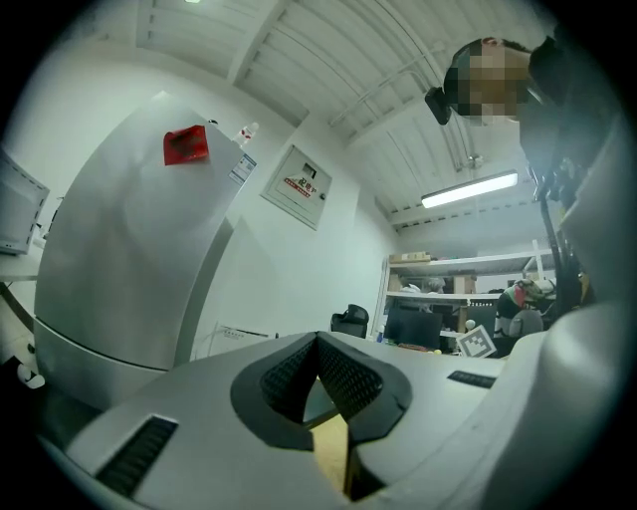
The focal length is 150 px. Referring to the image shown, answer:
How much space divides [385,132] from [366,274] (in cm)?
165.3

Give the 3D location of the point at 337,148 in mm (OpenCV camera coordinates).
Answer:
(226, -1144, 1415)

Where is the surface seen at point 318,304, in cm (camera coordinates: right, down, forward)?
(0.8, 36.7, 108.3)

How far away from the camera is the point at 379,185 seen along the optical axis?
2.080 m

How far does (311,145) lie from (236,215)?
94.5 cm

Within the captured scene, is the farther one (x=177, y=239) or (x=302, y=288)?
(x=302, y=288)

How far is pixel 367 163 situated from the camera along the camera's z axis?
1.789 meters

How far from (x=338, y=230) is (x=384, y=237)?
54.66 inches

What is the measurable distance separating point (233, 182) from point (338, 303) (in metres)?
1.246

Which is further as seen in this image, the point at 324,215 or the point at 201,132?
the point at 324,215

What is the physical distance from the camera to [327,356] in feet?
0.295

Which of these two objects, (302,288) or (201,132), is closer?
(201,132)

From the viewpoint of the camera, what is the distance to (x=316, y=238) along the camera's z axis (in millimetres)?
1122

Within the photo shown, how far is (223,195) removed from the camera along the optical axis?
457mm

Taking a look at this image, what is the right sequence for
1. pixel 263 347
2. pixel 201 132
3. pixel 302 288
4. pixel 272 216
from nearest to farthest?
1. pixel 263 347
2. pixel 201 132
3. pixel 272 216
4. pixel 302 288

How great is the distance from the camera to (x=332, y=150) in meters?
1.359

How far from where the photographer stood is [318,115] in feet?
4.257

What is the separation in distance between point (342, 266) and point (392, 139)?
1.572 meters

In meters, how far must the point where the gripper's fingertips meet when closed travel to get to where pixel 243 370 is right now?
0.068

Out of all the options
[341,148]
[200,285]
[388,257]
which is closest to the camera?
[200,285]

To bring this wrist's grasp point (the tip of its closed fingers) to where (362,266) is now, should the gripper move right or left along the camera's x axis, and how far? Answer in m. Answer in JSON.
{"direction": "right", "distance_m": 0.569}

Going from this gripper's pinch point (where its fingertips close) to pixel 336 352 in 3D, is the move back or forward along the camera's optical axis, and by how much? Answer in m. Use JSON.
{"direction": "back", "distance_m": 0.027}

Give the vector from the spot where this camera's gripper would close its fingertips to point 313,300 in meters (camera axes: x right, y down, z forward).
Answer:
(-0.036, 0.275, 0.949)

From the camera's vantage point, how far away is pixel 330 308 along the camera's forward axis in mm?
1160

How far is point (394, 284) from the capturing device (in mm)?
1981

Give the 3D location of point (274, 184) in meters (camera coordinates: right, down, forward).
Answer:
(-0.286, -0.471, 0.934)

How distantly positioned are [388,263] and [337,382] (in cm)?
230.2
